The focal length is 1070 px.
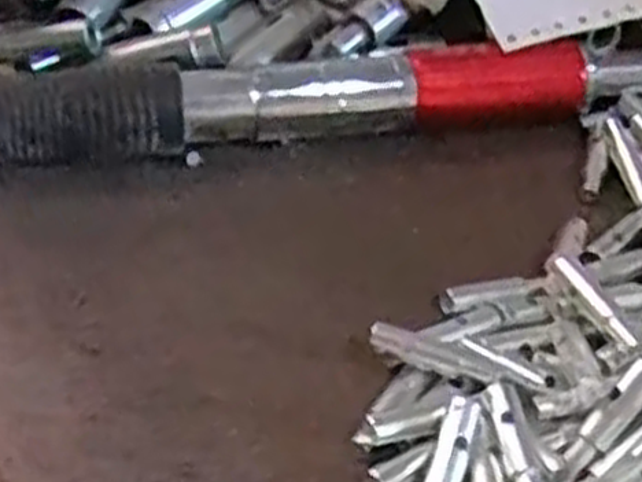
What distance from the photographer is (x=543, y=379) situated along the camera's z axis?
41.4 centimetres

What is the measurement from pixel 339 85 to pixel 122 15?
125 millimetres

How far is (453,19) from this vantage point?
54.6cm

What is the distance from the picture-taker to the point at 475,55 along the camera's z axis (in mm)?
539

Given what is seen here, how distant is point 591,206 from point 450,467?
7.43 inches

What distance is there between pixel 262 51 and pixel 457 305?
183mm

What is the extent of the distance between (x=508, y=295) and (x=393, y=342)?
0.223 feet

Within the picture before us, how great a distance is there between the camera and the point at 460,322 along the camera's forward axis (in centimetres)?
43.6

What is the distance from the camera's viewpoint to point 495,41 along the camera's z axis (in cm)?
52.8

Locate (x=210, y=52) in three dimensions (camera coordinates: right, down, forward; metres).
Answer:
(-0.054, -0.091, 0.522)

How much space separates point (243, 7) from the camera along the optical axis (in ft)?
1.85

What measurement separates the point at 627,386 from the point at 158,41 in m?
0.28

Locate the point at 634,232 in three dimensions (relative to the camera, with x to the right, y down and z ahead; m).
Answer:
(0.138, -0.003, 0.489)

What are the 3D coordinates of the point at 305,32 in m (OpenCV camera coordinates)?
(-0.008, -0.108, 0.559)

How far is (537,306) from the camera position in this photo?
1.480 feet

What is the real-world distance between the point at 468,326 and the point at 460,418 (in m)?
0.06

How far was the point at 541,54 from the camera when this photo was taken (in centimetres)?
53.6

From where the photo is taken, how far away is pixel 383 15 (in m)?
0.54
